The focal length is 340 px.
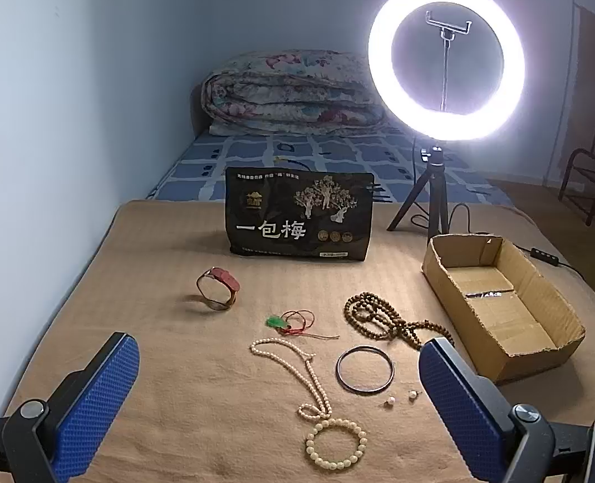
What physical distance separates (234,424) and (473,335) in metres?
0.301

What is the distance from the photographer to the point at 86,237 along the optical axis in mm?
529

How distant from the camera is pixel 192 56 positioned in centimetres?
111.1

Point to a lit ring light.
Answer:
[446, 60]

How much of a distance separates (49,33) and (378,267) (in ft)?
2.135

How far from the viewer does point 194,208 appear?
695mm

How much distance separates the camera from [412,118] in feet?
1.635

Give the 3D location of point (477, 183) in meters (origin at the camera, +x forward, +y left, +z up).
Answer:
(0.956, -0.564, 0.181)

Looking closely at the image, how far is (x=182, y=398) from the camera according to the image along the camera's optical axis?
33.4 centimetres

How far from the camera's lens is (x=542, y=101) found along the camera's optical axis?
63.69 inches

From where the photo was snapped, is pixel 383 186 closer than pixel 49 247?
No

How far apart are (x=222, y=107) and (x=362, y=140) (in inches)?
21.15

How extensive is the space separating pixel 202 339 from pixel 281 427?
0.158 m

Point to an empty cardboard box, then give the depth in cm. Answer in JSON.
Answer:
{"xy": [506, 305], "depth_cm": 47.0}

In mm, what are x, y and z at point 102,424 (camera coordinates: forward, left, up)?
(76, 55, -52)

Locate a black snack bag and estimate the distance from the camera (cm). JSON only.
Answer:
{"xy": [300, 223], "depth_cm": 55.0}

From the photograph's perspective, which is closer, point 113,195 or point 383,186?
point 113,195

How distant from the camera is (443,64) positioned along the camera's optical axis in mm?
446

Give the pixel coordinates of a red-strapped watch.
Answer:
[219,288]

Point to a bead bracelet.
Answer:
(336,447)

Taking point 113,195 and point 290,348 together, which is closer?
point 290,348

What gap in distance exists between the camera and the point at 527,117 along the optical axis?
1683mm

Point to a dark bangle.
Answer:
(365, 370)
